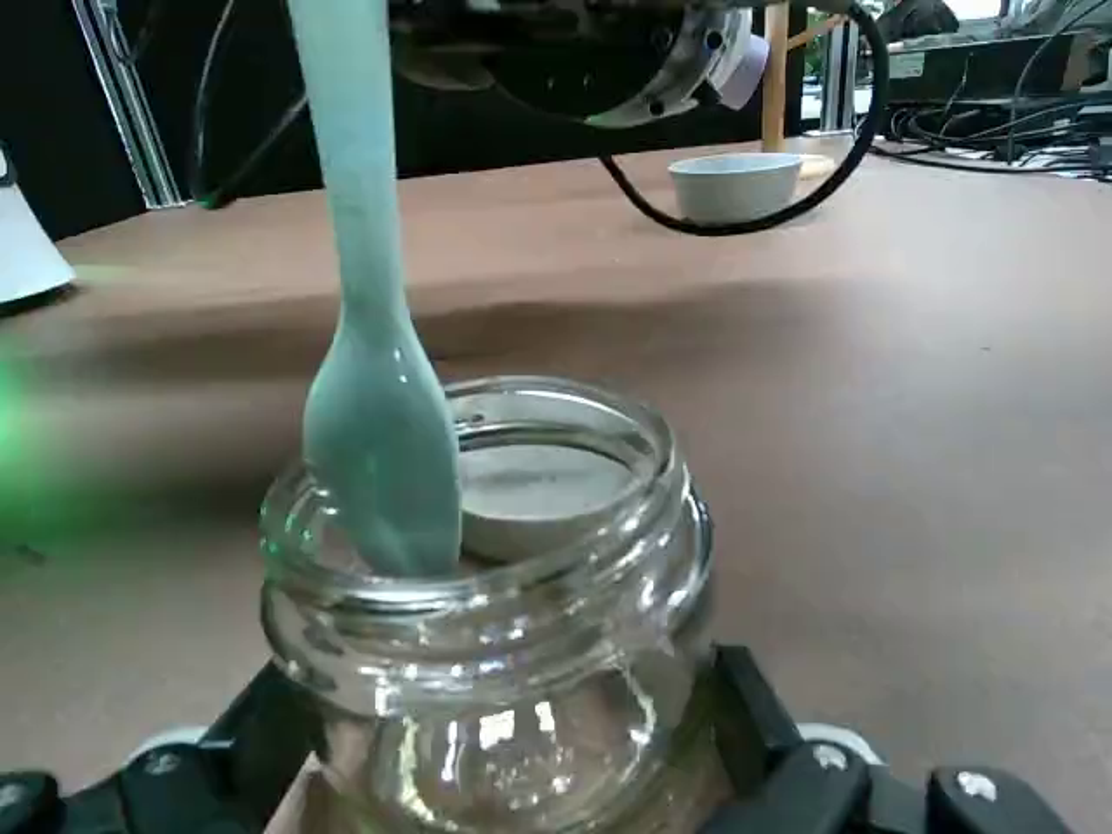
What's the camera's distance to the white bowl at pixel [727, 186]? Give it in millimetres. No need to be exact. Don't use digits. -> Five hundred sixty-three millimetres
